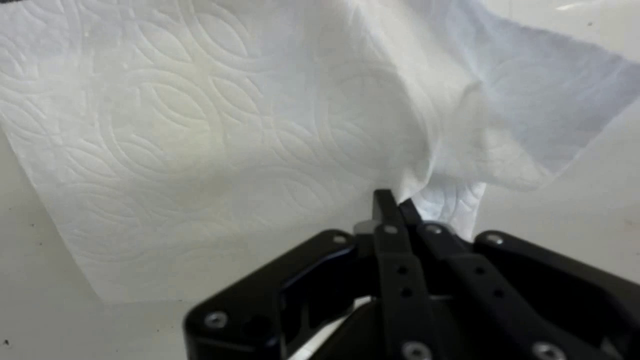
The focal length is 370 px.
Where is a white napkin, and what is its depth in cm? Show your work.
Location: (235, 145)
Endpoints: (14, 150), (579, 150)
Size in pixels = 579 − 14 = 565 px
Actual size ≈ 28.1 cm
Distance = focal length × actual size / size in pixels = 370 × 28.1 / 565 = 18.4 cm
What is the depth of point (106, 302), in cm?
24.2
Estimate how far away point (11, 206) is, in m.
0.209
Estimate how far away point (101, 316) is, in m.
0.249
